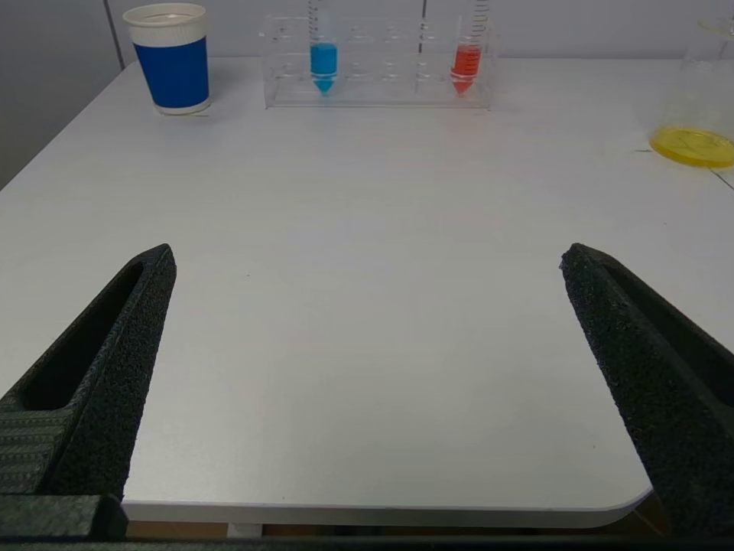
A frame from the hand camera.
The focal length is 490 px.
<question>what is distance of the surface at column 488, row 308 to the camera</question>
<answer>about 30.6 cm</answer>
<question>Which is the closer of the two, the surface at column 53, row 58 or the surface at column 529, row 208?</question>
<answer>the surface at column 529, row 208</answer>
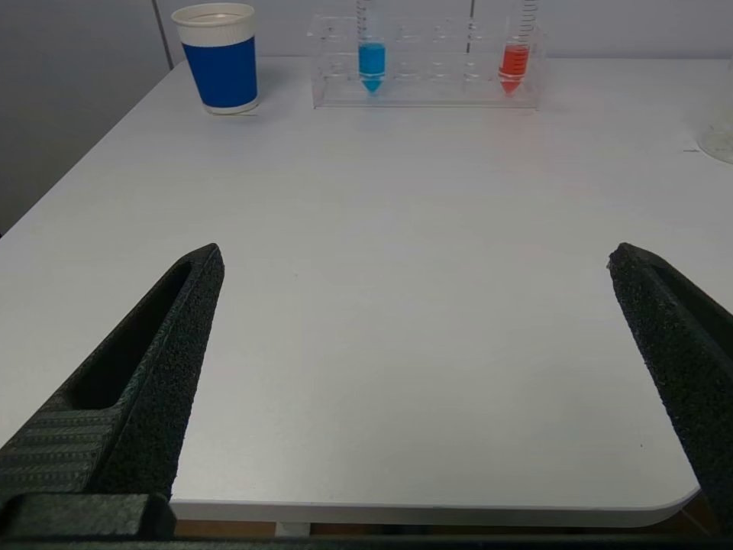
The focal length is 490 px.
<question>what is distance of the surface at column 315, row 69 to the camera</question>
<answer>about 54.3 cm</answer>
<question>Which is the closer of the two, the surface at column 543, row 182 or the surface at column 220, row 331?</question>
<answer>the surface at column 220, row 331</answer>
